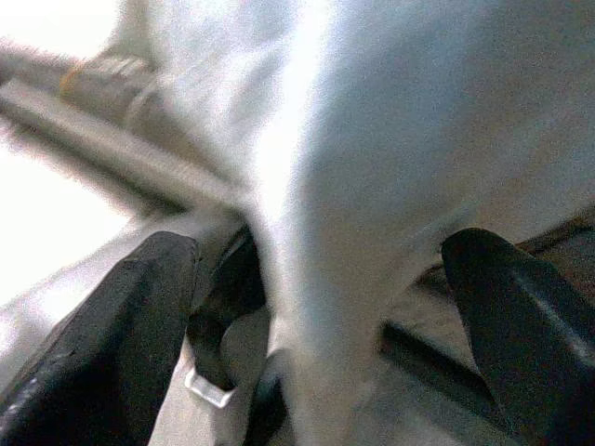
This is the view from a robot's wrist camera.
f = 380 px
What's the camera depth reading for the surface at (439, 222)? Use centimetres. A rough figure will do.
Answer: Approximately 9 cm.
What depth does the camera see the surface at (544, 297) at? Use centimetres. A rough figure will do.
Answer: Approximately 6 cm.
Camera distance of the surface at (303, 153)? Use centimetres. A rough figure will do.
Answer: Approximately 7 cm.
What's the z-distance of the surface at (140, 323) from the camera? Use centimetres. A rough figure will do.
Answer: Approximately 7 cm.
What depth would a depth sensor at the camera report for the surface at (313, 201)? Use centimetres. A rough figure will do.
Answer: Approximately 7 cm.
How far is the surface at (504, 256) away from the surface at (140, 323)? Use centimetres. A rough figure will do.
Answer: Approximately 7 cm.
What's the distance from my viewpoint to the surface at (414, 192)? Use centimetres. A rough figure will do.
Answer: Approximately 8 cm.
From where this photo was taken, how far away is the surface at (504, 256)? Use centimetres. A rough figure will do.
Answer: Approximately 8 cm.
